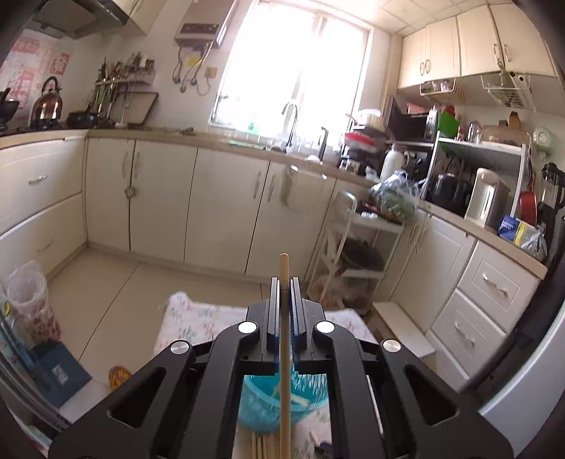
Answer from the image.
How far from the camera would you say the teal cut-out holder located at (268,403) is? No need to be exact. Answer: It's roughly 16 cm from the lens.
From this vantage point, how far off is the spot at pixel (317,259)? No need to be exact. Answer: About 121 cm from the camera.
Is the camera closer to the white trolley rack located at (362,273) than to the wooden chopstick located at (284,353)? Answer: no
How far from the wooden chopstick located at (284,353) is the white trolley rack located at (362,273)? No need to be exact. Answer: About 106 cm apart.
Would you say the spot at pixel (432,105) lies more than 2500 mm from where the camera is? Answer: no
